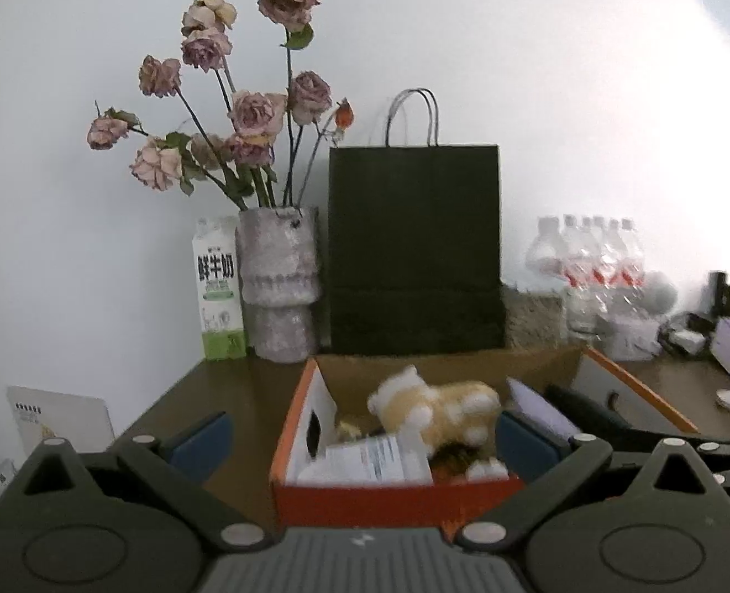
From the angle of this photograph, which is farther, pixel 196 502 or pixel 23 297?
pixel 23 297

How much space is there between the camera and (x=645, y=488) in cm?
6.1

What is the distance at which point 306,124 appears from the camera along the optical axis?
0.520 metres

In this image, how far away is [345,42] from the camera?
63.7cm

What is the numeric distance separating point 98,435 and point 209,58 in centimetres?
89.7

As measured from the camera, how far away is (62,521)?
0.159 feet

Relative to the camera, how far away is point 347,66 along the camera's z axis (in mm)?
648

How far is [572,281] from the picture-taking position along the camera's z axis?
2.078ft

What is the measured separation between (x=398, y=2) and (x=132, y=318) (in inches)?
32.00

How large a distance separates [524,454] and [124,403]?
0.946m

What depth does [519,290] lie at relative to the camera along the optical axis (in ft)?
1.949

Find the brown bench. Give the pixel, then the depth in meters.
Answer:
[251, 389], 0.549 meters

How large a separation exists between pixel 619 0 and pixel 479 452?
90.2cm

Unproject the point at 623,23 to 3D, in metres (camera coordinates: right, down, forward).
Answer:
(0.527, -0.566, 0.580)

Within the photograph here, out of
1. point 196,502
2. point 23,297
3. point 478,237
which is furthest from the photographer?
point 23,297

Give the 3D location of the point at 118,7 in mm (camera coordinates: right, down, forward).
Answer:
(-547, -653, 626)

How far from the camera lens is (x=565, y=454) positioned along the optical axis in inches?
3.63

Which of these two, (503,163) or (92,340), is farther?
(92,340)
